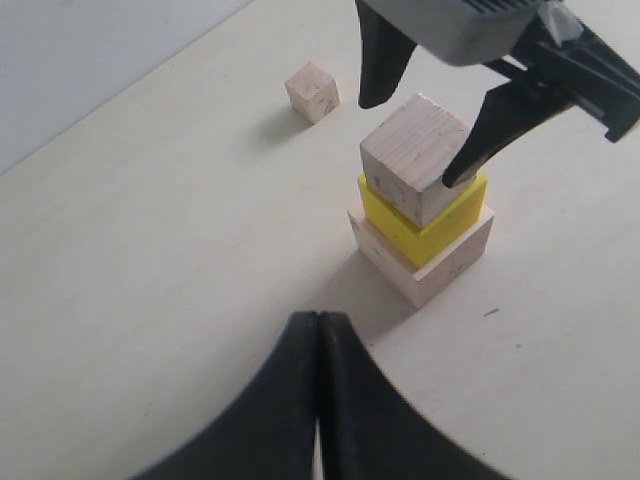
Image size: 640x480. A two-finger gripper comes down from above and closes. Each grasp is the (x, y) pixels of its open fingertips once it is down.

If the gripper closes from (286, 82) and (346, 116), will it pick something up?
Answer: Yes

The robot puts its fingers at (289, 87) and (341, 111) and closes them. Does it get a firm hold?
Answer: Yes

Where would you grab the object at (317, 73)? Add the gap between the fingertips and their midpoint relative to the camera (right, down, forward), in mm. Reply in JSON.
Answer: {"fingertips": [[279, 96], [350, 101]], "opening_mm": 83, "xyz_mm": [-4, -131, 543]}

